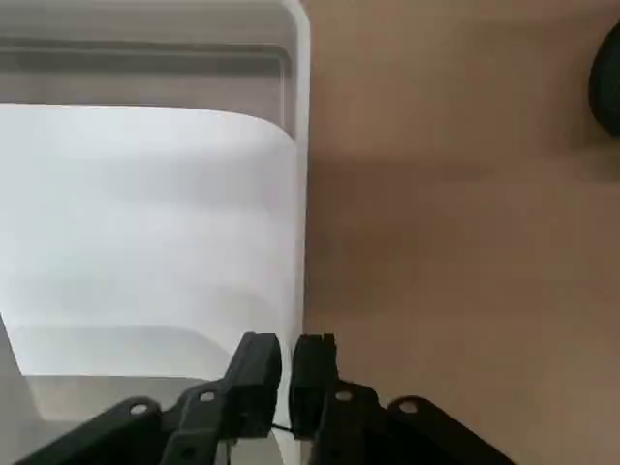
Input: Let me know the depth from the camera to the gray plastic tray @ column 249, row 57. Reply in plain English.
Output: 21.5 centimetres, roughly.
